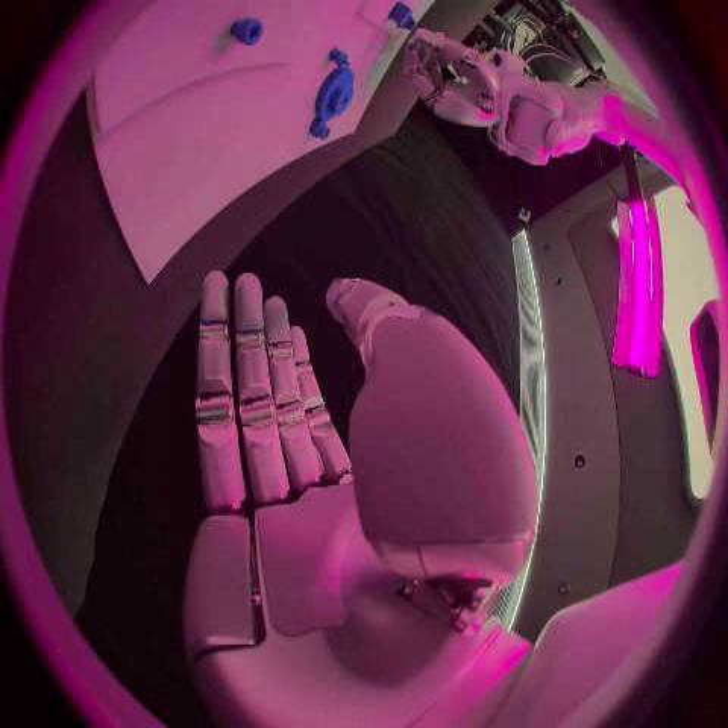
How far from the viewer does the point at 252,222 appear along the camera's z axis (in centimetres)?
25.2

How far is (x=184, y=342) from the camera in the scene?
201mm

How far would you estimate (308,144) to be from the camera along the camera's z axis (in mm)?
210

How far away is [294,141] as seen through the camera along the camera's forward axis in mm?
185

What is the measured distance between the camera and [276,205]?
27.9 centimetres

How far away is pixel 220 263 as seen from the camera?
0.738 feet

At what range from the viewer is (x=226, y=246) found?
22.7 centimetres

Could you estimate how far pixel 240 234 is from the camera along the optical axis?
0.240 metres

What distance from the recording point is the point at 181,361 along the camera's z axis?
0.653ft
